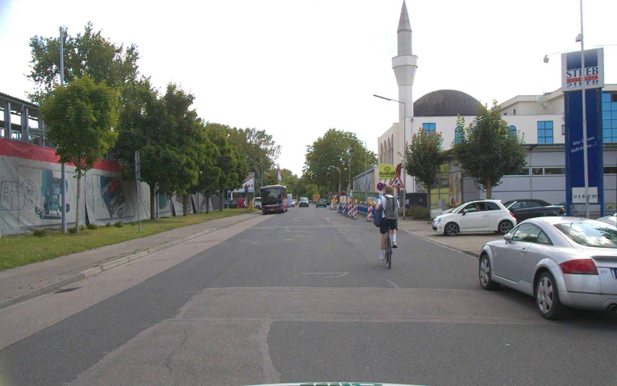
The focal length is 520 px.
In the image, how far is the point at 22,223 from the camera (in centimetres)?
2308

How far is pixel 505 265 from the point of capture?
8.76 m

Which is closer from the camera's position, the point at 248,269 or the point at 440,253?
the point at 248,269

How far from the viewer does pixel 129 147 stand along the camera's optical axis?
33.3 metres

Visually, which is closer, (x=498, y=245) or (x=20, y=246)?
(x=498, y=245)

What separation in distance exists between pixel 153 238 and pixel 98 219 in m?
9.46

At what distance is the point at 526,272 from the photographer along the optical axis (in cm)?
788

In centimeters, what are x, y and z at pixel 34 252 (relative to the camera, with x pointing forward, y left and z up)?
(1646, 884, -188)

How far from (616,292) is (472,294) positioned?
2.53 meters

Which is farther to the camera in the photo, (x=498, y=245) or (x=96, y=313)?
(x=498, y=245)

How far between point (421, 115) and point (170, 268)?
68146mm

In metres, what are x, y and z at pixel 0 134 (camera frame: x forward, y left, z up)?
(25.53, 15.42, 2.57)

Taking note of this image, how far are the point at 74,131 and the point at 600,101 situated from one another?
20348 millimetres

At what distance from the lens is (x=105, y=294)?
9887 mm

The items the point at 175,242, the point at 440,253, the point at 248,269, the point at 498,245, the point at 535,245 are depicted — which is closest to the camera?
the point at 535,245

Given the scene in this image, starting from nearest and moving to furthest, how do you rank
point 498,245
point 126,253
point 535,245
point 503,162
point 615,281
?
point 615,281, point 535,245, point 498,245, point 126,253, point 503,162

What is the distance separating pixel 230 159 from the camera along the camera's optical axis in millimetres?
52584

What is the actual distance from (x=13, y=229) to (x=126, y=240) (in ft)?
16.7

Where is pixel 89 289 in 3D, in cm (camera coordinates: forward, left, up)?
(1101, 476, -200)

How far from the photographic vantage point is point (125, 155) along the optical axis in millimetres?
33243

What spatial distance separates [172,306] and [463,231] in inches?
680

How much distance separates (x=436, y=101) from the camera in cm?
7761

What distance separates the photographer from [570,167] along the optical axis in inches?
675
